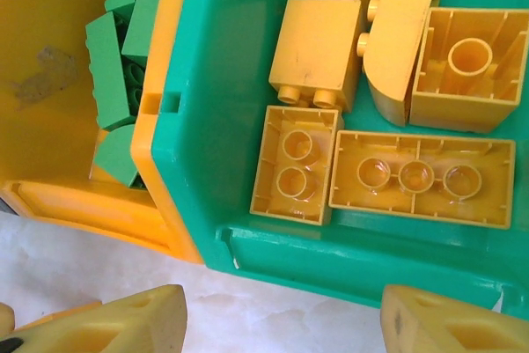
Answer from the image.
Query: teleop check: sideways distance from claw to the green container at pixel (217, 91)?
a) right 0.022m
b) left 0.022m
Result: b
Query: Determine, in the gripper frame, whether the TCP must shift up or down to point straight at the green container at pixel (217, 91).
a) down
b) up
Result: b
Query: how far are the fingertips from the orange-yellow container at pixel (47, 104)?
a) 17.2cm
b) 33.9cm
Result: a
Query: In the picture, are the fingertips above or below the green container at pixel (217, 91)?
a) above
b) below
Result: b
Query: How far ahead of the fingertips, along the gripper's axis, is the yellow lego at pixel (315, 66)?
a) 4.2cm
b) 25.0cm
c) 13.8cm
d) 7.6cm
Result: d
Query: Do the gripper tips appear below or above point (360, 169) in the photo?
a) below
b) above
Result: a
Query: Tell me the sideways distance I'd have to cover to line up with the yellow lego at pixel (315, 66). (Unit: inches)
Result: right 0.5in
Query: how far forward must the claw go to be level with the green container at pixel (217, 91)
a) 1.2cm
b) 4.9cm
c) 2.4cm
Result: b
